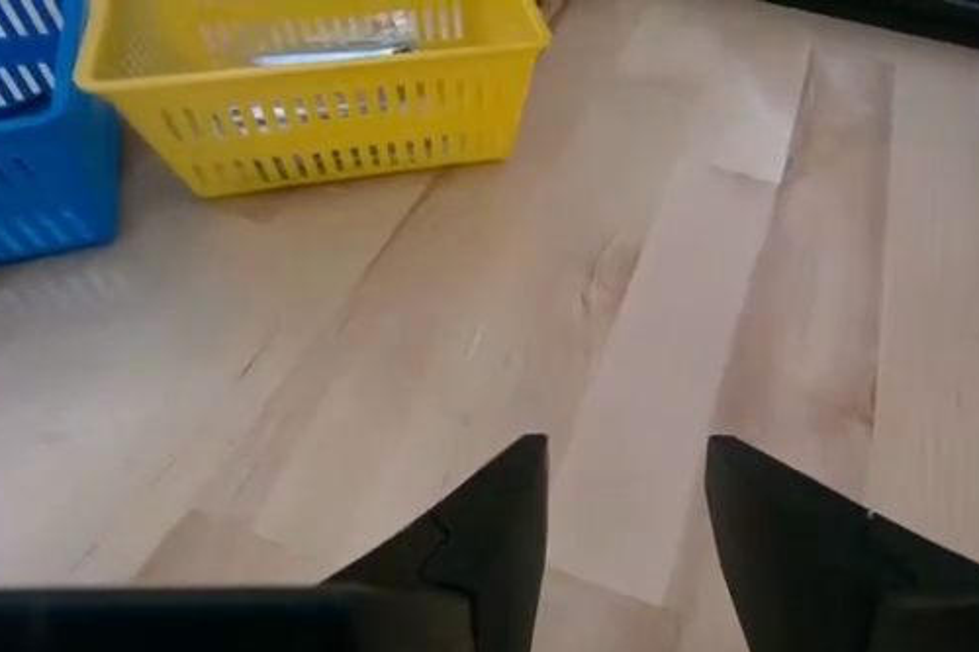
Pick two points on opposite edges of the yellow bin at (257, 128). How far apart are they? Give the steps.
Actual span ≈ 13.5 cm
Edge pixels: (108, 97), (523, 97)
Span in pixels = 523 − 108 = 415 px
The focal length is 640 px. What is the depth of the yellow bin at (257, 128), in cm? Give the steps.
Depth = focal length × actual span ÷ span in pixels = 640 × 13.5 ÷ 415 = 20.8 cm
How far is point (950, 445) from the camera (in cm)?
20.4
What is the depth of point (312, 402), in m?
0.198
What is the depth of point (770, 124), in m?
0.301
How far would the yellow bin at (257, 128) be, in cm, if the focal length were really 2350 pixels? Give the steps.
Depth = focal length × actual span ÷ span in pixels = 2350 × 13.5 ÷ 415 = 76.4 cm
